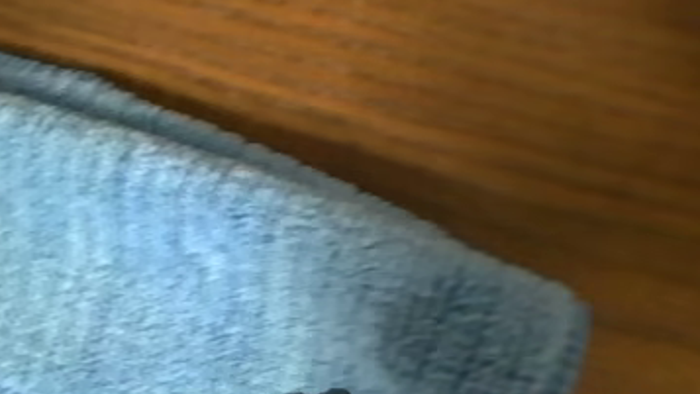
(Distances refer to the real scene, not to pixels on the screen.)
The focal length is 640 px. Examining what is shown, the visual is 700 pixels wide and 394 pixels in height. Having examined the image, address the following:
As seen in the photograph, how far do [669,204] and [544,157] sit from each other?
0.103 feet

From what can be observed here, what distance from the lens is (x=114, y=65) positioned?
0.548 ft

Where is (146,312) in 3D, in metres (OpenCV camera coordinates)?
(-0.050, 0.028, 0.152)

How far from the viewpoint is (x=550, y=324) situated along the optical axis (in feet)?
0.477

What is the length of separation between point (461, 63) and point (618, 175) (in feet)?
0.155

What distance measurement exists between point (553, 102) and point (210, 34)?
0.090 meters

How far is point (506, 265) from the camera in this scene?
149 mm

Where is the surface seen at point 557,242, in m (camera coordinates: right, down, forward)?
(0.050, 0.011, 0.158)

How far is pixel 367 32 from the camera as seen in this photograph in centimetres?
16.6

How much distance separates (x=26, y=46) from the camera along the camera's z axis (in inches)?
6.64

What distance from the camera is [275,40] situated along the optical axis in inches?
6.56

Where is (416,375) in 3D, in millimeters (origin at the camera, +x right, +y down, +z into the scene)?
(15, 41, 147)

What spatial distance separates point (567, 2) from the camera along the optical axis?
0.165 metres

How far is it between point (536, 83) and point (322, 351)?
3.34 inches

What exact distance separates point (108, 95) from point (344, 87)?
6.2 centimetres

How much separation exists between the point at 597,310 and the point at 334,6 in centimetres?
10.0

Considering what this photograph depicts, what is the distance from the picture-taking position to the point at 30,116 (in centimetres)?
15.3

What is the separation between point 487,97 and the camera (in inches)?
6.42
